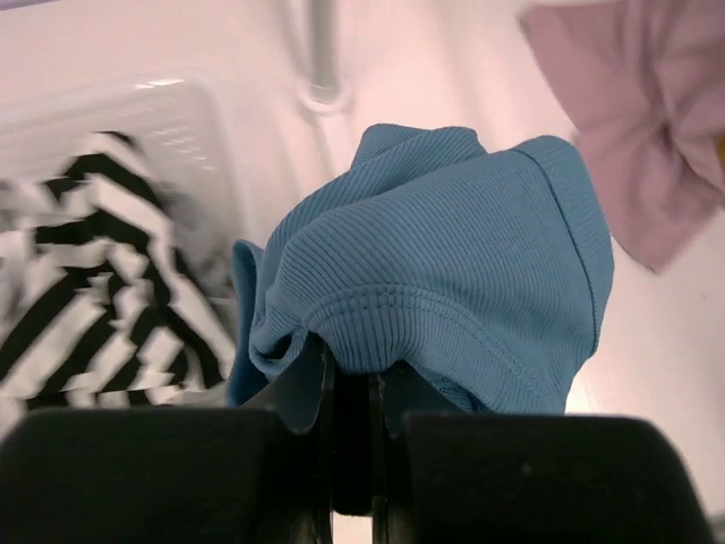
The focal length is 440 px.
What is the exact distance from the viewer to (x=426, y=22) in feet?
1.70

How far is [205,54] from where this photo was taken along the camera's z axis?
502 millimetres

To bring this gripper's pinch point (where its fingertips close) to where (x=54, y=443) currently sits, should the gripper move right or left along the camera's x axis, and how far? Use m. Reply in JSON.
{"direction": "left", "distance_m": 0.021}

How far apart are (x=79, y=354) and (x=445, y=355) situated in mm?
305

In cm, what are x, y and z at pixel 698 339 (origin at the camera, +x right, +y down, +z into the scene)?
(32.6, 6.2, 42.5)

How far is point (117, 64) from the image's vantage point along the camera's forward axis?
0.50 meters

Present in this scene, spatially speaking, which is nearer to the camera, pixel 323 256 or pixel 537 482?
pixel 537 482

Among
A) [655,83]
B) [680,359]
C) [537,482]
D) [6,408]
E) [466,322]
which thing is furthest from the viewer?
[655,83]

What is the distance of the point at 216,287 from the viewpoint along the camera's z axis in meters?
0.36

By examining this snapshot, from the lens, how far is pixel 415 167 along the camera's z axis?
0.13m

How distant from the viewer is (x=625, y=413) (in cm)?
40.8

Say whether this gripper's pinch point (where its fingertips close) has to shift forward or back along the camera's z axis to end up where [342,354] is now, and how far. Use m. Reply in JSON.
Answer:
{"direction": "back", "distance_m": 0.054}

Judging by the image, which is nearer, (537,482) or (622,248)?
(537,482)

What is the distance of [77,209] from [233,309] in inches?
5.42

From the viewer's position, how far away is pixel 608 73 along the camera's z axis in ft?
1.63

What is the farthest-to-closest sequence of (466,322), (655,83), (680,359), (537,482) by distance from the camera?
(655,83), (680,359), (466,322), (537,482)

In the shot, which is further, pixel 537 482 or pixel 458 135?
pixel 458 135

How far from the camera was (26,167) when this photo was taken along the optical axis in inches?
15.62

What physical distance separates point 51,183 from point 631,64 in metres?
0.58

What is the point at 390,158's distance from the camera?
0.13 metres

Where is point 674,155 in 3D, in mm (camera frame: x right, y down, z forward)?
(313, -121, 440)

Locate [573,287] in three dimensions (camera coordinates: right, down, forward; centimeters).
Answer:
(5.4, 0.3, 11.4)

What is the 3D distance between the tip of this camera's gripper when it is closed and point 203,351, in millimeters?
231

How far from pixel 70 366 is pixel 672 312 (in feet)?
1.72

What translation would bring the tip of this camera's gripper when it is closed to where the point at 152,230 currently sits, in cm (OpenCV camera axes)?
(-16.0, -5.4, 18.7)

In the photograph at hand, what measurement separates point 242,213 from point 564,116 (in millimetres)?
370

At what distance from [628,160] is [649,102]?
72 millimetres
